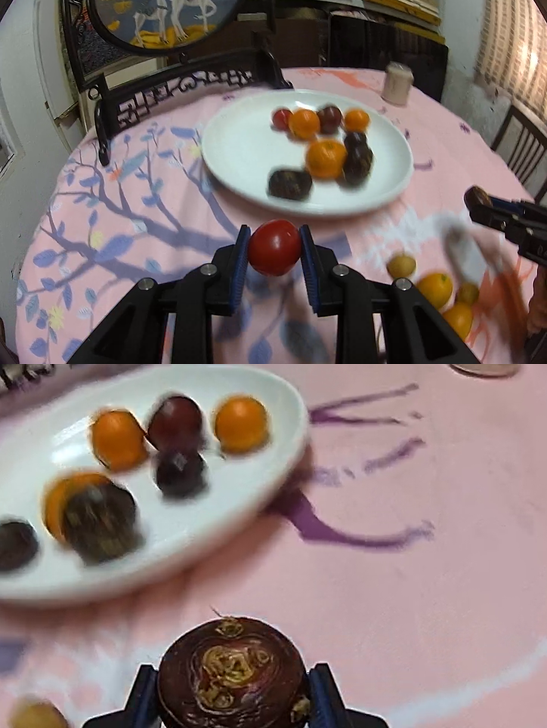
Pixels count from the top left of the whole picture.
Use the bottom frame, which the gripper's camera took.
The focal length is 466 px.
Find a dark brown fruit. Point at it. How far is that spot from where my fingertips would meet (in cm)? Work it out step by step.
Where the fingertips would meet: pixel (242, 689), depth ≈ 12.9 cm
Dark brown fruit: pixel (233, 698), depth ≈ 10.9 cm
Forward = object depth - fingertip depth = 10.9 - 12.9 = -2.0 cm
Right of the fingertips ≈ -0.2 cm
Down from the fingertips ≈ -0.3 cm
Total distance = √(forward² + right² + down²) = √((-2.0)² + (-0.2)² + (-0.3)²) = 2.0 cm
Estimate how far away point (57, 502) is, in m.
0.240
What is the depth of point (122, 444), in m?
0.291
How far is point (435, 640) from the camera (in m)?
0.172
